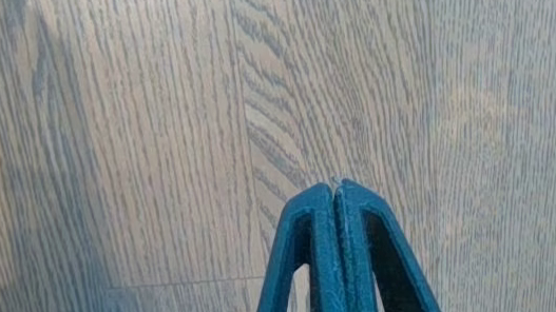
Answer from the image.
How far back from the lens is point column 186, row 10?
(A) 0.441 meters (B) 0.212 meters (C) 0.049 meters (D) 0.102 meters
A
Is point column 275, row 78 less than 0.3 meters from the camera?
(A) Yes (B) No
B
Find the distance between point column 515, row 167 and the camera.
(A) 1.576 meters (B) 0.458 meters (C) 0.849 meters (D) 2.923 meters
B
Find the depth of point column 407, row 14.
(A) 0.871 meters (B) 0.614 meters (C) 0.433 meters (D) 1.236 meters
C
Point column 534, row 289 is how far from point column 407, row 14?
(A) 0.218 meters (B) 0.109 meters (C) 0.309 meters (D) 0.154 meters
A
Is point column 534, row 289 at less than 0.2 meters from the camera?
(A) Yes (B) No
B
